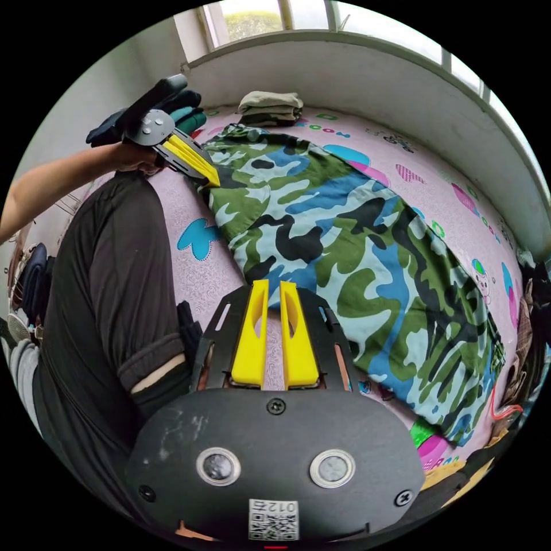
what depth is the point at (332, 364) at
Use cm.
About 6.2 cm from the camera.
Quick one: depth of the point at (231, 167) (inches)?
Depth: 13.0 in.
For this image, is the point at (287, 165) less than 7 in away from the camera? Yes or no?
No
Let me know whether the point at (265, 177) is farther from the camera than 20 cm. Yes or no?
Yes
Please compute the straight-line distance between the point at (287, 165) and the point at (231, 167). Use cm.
~13.8 cm
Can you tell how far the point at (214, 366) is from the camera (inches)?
2.4 in or so.
